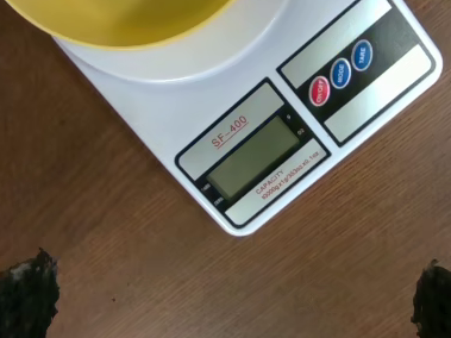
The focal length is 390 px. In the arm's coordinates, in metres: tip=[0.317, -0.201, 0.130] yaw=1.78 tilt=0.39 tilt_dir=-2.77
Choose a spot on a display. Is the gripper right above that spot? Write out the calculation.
Display: pixel (269, 144)
Going straight down, the gripper lands at: (254, 192)
Error right in the picture ~ 0.009 m
Error up in the picture ~ 0.026 m
Picture right, in the arm's axes = (cos(yaw), sin(yaw)) = (cos(1.78), sin(1.78)) = (-0.208, 0.978)
Picture up, in the arm's axes = (-sin(yaw), cos(yaw)) = (-0.978, -0.208)
Move = error right * picture right + error up * picture up = 0.009 * (-0.208, 0.978) + 0.026 * (-0.978, -0.208) = (-0.027, 0.003) m
Target = tip + move = (0.317, -0.201) + (-0.027, 0.003) = (0.290, -0.198) m
Distance to move = sqrt((-0.027)**2 + 0.003**2) = 0.027 m
Lined up (within 0.02 m)? 0.027 >= 0.02, so no
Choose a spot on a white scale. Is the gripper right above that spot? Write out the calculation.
White scale: pixel (250, 100)
Going straight down, the gripper lands at: (254, 192)
Error right in the picture ~ -0.002 m
Error up in the picture ~ 0.049 m
Picture right, in the arm's axes = (cos(yaw), sin(yaw)) = (cos(1.78), sin(1.78)) = (-0.208, 0.978)
Picture up, in the arm's axes = (-sin(yaw), cos(yaw)) = (-0.978, -0.208)
Move = error right * picture right + error up * picture up = -0.002 * (-0.208, 0.978) + 0.049 * (-0.978, -0.208) = (-0.048, -0.012) m
Target = tip + move = (0.317, -0.201) + (-0.048, -0.012) = (0.269, -0.213) m
Distance to move = sqrt((-0.048)**2 + (-0.012)**2) = 0.049 m
Lined up (within 0.02 m)? 0.049 >= 0.02, so no
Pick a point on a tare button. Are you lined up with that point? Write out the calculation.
Tare button: pixel (340, 68)
Going straight down, the gripper lands at: (254, 192)
Error right in the picture ~ 0.045 m
Error up in the picture ~ 0.067 m
Picture right, in the arm's axes = (cos(yaw), sin(yaw)) = (cos(1.78), sin(1.78)) = (-0.208, 0.978)
Picture up, in the arm's axes = (-sin(yaw), cos(yaw)) = (-0.978, -0.208)
Move = error right * picture right + error up * picture up = 0.045 * (-0.208, 0.978) + 0.067 * (-0.978, -0.208) = (-0.075, 0.030) m
Target = tip + move = (0.317, -0.201) + (-0.075, 0.030) = (0.242, -0.171) m
Distance to move = sqrt((-0.075)**2 + 0.030**2) = 0.081 m
Lined up (within 0.02 m)? 0.081 >= 0.02, so no
